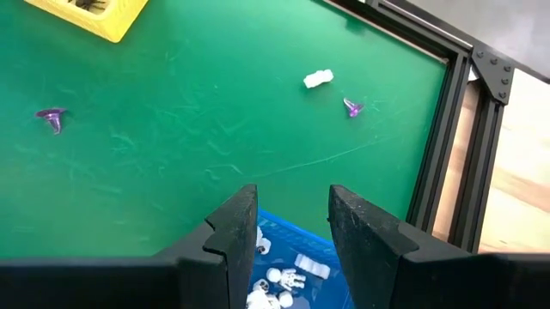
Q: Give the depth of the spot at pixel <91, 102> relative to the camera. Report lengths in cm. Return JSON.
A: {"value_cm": 27.0}
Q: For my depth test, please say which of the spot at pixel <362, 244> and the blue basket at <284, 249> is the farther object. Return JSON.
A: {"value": "blue basket at <284, 249>"}
